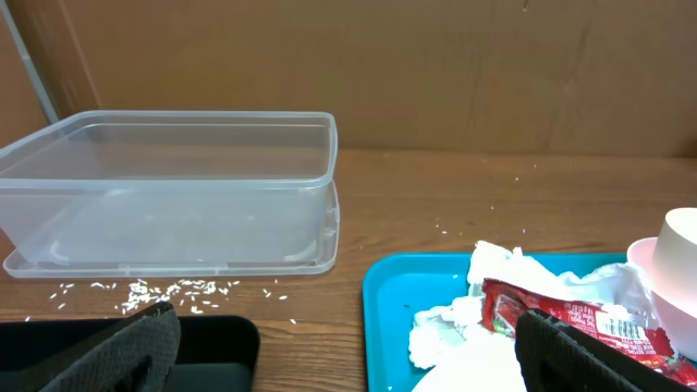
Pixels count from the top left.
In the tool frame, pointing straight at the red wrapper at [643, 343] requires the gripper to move down.
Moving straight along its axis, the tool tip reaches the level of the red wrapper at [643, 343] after 11.5 cm.
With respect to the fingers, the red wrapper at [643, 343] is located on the right.
